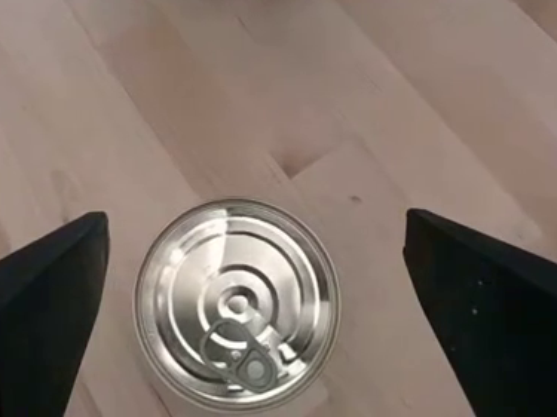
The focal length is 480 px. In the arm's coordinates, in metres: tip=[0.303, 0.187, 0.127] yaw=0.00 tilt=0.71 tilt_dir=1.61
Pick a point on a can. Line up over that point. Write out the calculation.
Can: at (236, 300)
Spot straight below the gripper: (246, 276)
Offset right in the image ≈ -0.004 m
Offset up in the image ≈ -0.010 m
Image right, in the arm's axes = (cos(yaw), sin(yaw)) = (cos(0.00), sin(0.00)) = (1.000, 0.000)
Image up, in the arm's axes = (-sin(yaw), cos(yaw)) = (0.000, 1.000)
Move = offset right · image right + offset up · image up = -0.004 · (1.000, 0.000) + (-0.010) · (0.000, 1.000) = (-0.004, -0.010) m
New position = tip + move = (0.303, 0.187) + (-0.004, -0.010) = (0.299, 0.177) m
Distance to move = √((-0.004)² + (-0.010)²) = 0.011 m
Lined up to begin with (within 0.02 m)? 0.011 < 0.02, so yes
